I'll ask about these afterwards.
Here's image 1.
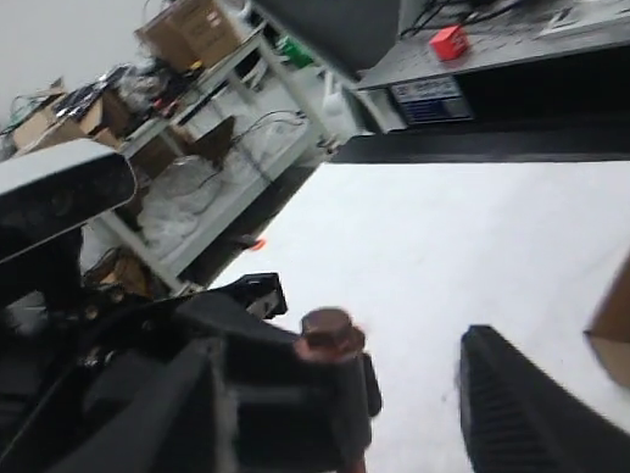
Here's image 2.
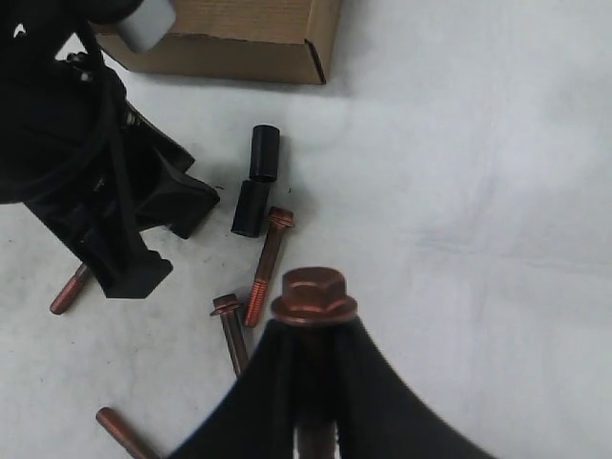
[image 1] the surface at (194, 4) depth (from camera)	2.03 m.
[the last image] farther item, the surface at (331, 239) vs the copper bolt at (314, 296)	The surface at (331, 239).
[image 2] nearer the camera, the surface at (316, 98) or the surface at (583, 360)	The surface at (583, 360).
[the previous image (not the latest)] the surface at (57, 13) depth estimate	3.25 m.
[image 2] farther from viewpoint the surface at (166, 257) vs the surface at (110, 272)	The surface at (166, 257).
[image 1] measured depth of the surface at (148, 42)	2.09 m.
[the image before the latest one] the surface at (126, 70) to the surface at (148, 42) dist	0.13 m.
